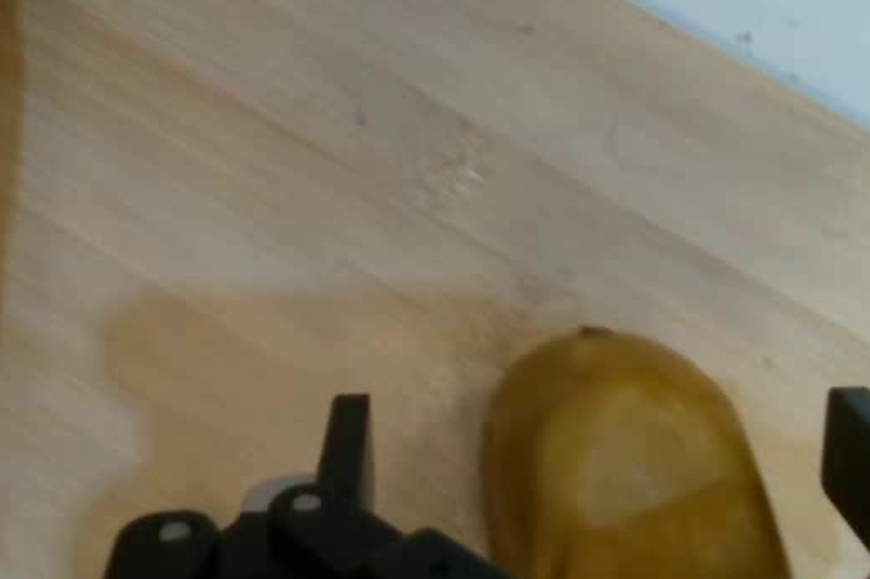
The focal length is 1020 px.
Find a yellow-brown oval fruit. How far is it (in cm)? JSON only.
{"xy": [630, 466], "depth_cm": 17.8}
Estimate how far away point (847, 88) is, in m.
0.249
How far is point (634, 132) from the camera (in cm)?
24.6
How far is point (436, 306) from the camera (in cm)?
23.8
